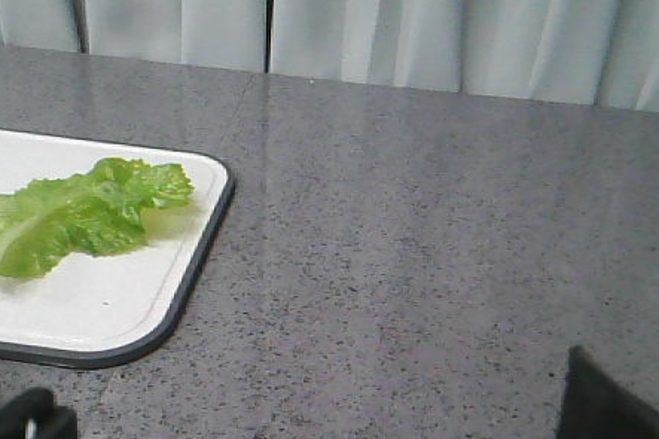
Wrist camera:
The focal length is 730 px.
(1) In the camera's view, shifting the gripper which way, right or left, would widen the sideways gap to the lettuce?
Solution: Right.
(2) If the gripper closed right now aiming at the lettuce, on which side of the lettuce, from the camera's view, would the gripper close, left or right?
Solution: Right.
